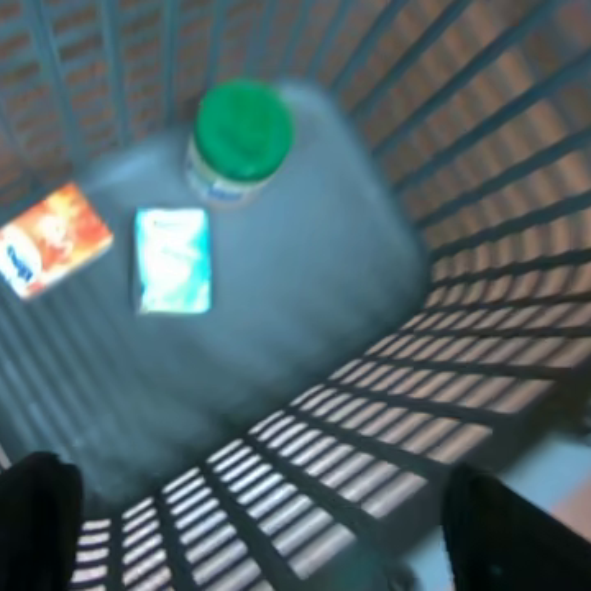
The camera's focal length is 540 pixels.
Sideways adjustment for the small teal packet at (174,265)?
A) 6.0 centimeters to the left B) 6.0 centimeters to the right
A
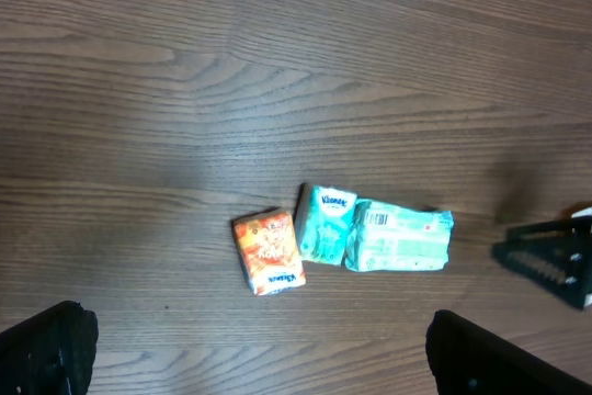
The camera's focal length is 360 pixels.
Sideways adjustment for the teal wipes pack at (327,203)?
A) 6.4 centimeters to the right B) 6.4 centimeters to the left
A
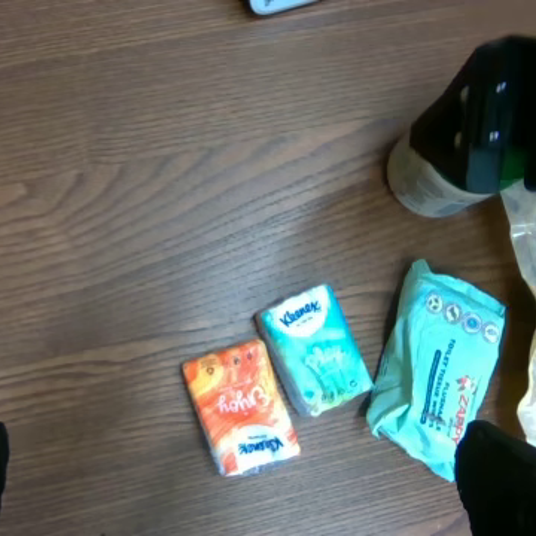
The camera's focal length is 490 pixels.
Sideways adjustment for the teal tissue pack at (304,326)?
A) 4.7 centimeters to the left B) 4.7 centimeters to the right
B
